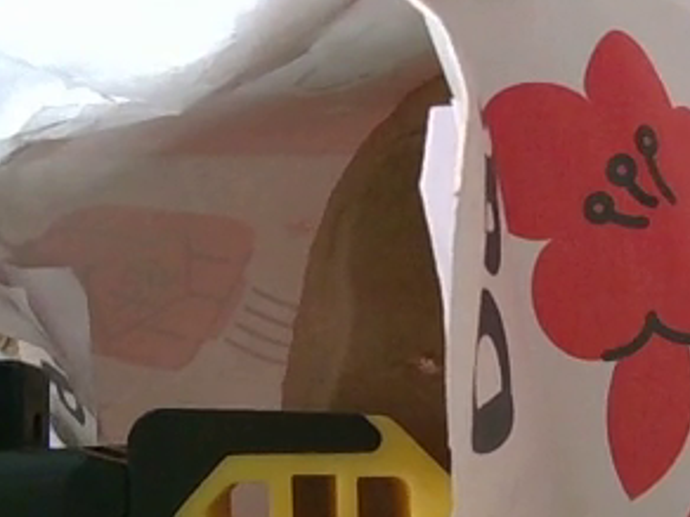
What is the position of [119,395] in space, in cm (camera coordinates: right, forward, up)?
(-4.9, 20.6, -3.0)

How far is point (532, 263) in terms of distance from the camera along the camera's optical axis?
0.359 ft

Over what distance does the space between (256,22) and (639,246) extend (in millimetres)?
62

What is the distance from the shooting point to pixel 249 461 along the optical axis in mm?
139

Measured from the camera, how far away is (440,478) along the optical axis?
15.3 centimetres

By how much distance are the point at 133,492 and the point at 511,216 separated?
6.6 centimetres

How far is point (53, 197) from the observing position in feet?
0.604

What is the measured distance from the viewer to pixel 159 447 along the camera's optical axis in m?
0.134

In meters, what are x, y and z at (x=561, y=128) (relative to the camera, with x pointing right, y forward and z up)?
(0.027, 0.117, 0.016)

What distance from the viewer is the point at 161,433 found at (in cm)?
13.5

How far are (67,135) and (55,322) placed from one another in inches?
1.76

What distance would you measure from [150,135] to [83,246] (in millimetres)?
31

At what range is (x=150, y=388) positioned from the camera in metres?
0.208

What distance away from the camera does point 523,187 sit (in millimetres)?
110

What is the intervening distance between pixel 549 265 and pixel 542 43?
0.092 ft

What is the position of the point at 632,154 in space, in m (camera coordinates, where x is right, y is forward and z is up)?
(0.040, 0.128, 0.015)

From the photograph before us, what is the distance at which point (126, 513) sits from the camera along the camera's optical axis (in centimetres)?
13.1
